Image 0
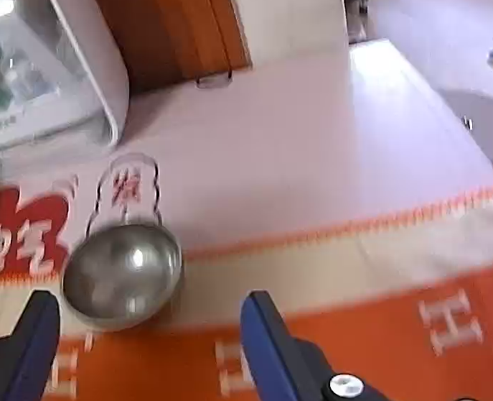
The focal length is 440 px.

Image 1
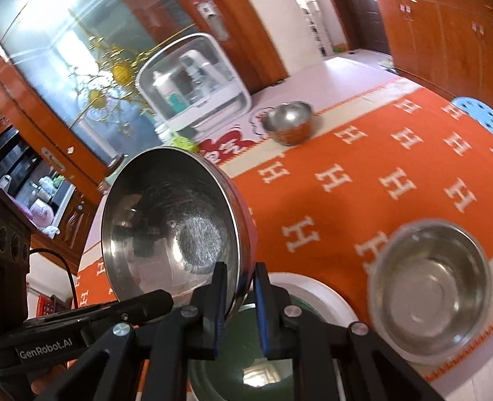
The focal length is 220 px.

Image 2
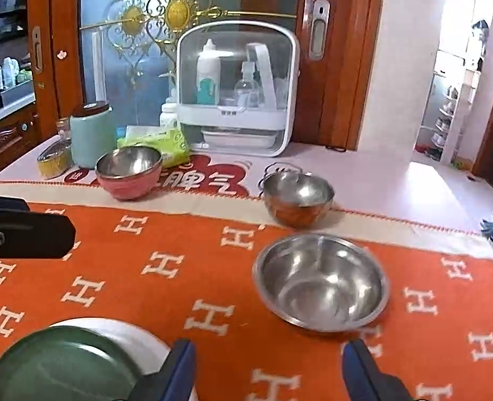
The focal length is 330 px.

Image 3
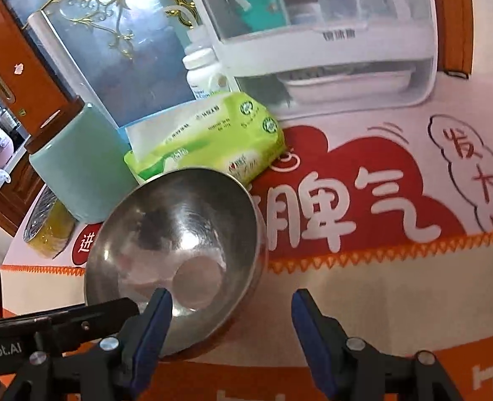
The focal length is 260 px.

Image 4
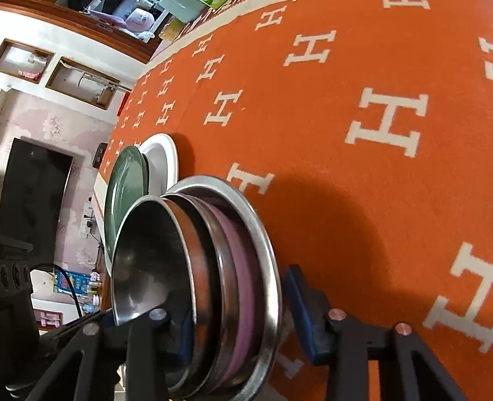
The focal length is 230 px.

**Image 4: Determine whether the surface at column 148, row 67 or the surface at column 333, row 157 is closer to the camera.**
surface at column 333, row 157

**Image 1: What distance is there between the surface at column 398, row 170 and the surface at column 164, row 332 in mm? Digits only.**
369

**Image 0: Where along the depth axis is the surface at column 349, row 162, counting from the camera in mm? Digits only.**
466

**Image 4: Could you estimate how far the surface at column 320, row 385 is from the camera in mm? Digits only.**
96

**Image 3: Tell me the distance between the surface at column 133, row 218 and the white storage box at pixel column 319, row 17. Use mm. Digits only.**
263

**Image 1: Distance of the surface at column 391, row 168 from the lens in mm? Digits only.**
300

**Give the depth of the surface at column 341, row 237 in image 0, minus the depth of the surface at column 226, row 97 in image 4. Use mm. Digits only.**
167

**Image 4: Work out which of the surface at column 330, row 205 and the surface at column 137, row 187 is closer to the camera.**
surface at column 330, row 205

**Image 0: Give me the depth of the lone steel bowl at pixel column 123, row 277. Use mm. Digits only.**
376

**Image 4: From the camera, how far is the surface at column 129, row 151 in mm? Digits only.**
285

